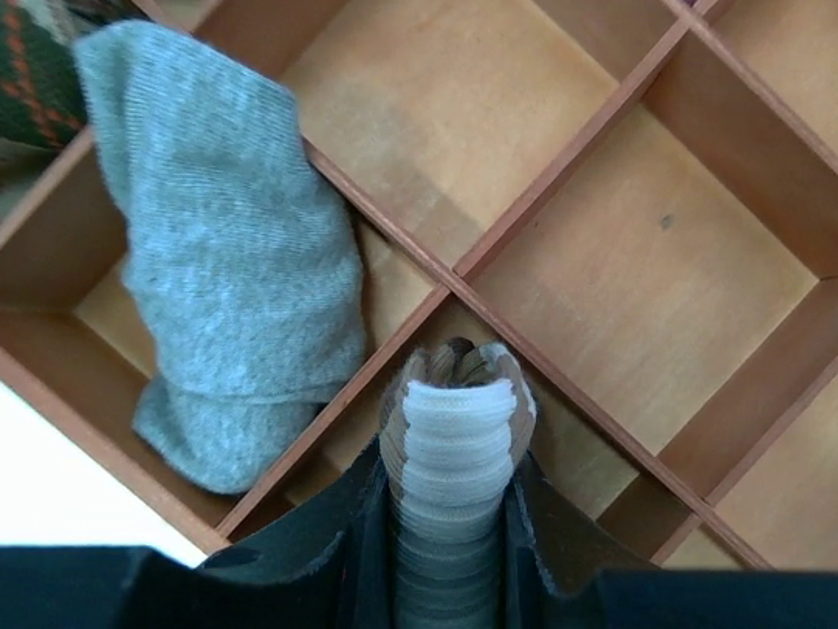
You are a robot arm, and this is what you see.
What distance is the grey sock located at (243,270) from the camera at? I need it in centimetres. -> 13.9 centimetres
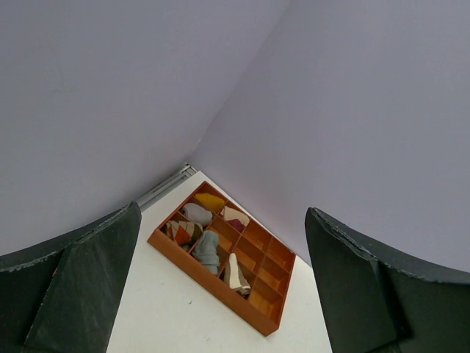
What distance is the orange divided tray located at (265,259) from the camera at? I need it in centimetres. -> 79.3 centimetres
